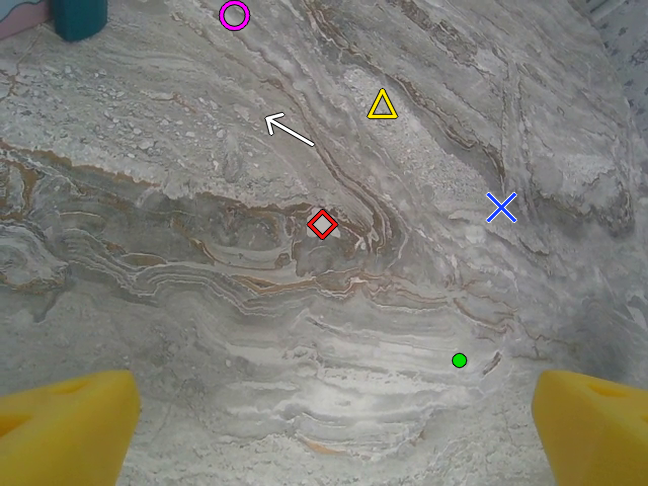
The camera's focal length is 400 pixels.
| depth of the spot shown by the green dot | 24.9 cm |
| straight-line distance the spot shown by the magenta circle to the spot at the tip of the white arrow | 6.9 cm |
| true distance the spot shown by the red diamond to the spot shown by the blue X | 18.3 cm |
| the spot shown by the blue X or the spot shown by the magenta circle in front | the spot shown by the magenta circle |
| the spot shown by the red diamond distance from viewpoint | 22.3 cm |
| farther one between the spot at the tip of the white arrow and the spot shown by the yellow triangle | the spot shown by the yellow triangle |
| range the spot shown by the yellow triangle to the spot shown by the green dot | 18.3 cm |
